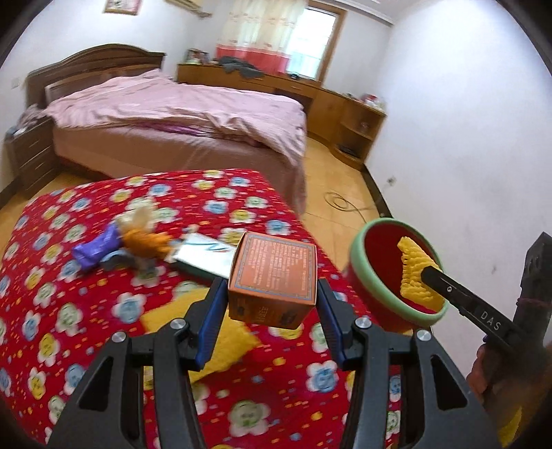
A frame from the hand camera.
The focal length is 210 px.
Operator: Find the depth of the purple wrapper at (x=95, y=250). Measure in meters. Just the number.
Robot: 0.192
Operator: Find the depth of the orange cardboard box at (x=273, y=280). Measure in meters. Just the number.
Robot: 0.111
Operator: Find the depth of the yellow sheet at (x=233, y=346). Measure in meters. Just the number.
Robot: 0.162
Operator: Find the depth of the surface at (x=400, y=344). Measure in meters. Just the number.
Robot: 0.065
Operator: Find the depth of the surface at (x=101, y=265). Measure in meters. Just the number.
Robot: 0.197
Operator: Find the depth of the surface at (x=329, y=80). Measure in meters. Just the number.
Robot: 2.677
Operator: How far away from the viewer does the surface at (x=117, y=94) sit? Measure in meters. Just the number.
Robot: 1.163
Operator: Distance of the surface at (x=422, y=137) from the lens? Measure in meters. Just the number.
Robot: 1.228
